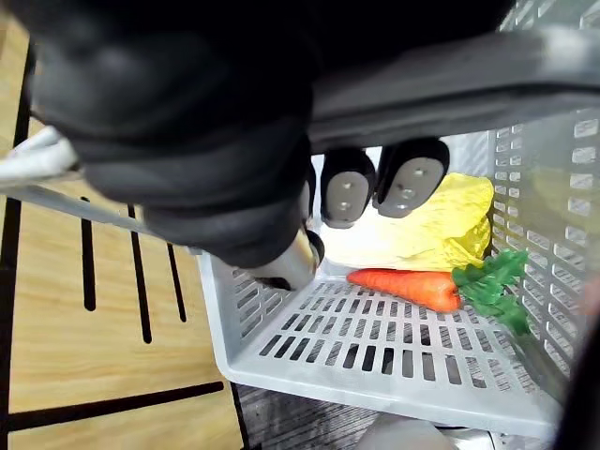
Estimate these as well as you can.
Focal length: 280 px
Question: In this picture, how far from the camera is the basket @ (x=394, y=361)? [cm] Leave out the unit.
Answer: 23.7

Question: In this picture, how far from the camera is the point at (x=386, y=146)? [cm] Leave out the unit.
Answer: 9.4

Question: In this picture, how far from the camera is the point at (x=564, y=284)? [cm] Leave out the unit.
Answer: 17.8

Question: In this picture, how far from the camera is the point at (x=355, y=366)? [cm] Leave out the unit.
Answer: 23.7

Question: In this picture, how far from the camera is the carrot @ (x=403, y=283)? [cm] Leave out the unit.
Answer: 29.6

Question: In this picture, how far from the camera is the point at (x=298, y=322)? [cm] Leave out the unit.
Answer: 30.4

